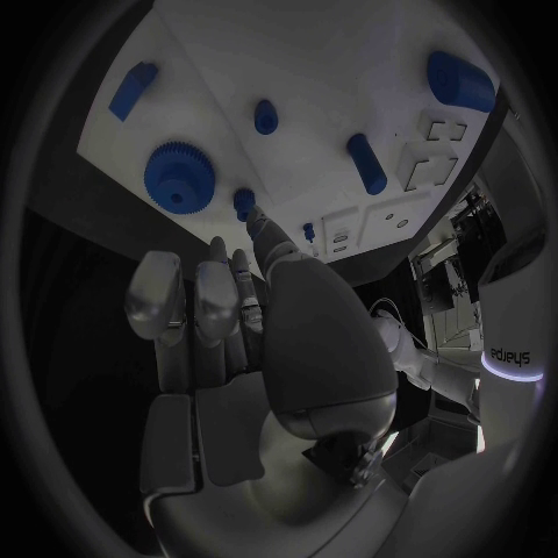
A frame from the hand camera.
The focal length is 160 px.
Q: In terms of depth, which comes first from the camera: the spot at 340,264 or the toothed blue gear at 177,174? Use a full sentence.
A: The spot at 340,264 and the toothed blue gear at 177,174 differ in depth, and the closer of them is the toothed blue gear at 177,174.
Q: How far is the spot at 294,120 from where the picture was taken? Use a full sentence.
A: The camera's distance to the spot at 294,120 comes out to 3.2 inches.
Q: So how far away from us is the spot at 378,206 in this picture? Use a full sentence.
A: Measured from the camera, the spot at 378,206 is 7.0 inches away.
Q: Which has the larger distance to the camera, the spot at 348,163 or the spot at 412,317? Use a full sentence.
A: Checking the spot at 348,163 against the spot at 412,317, the farther from the camera turns out to be the spot at 412,317.
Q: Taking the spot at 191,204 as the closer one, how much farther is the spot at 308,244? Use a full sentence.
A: Depth-wise, the spot at 308,244 exceeds the spot at 191,204 by 5.5 inches.
